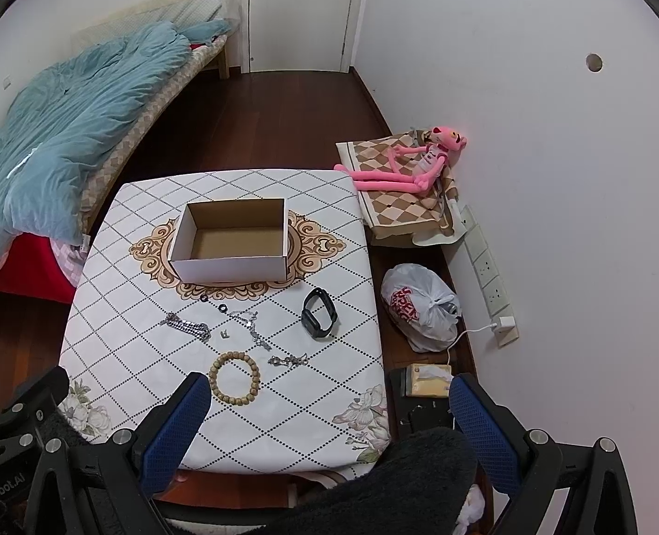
Determine whether the power strip seen at column 488, row 275 or the open white cardboard box seen at column 229, row 261 is closer to the camera.
A: the open white cardboard box
B: the power strip
A: the open white cardboard box
What's the distance from my viewpoint to the white plastic bag seen at column 422, row 309?
A: 741 mm
B: 507 mm
A: 741 mm
How far is the pink plush toy seen at column 435, row 159 from where the picture was taken?
A: 832 mm
B: 518 mm
A: 832 mm
More than 500 mm between the camera and the point at column 257, row 404?
A: Yes
B: No
B: No
